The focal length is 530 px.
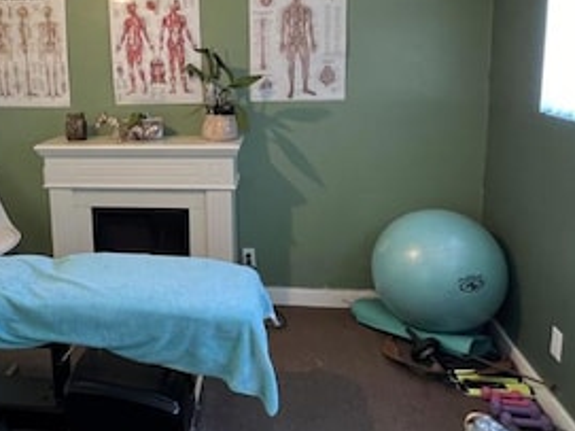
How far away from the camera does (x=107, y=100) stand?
10.1ft

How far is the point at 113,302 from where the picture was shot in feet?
6.27

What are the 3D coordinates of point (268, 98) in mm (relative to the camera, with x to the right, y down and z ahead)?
(-136, -702, 3058)

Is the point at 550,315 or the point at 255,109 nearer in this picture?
the point at 550,315

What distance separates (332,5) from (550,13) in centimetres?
106

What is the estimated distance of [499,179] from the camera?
9.89 ft

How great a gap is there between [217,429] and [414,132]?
189 centimetres

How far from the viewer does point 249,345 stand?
194 centimetres

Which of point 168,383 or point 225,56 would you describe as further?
point 225,56

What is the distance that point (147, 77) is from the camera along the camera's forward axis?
119 inches

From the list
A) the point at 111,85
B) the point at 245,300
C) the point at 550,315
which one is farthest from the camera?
the point at 111,85

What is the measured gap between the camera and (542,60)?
2469 mm

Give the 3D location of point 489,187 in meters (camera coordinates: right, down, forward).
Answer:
(1.06, -0.19, 3.17)

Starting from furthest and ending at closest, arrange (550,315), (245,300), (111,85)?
(111,85) > (550,315) > (245,300)

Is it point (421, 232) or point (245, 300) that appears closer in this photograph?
point (245, 300)

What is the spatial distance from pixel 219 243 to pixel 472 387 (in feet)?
4.48

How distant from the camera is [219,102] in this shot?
293 cm

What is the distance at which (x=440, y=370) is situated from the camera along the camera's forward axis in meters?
2.81

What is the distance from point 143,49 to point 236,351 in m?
1.90

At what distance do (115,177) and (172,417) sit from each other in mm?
1430

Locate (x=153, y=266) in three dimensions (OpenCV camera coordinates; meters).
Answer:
(-0.58, 0.20, 2.19)

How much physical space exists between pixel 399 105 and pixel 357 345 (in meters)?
1.33

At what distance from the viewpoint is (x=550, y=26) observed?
238 centimetres
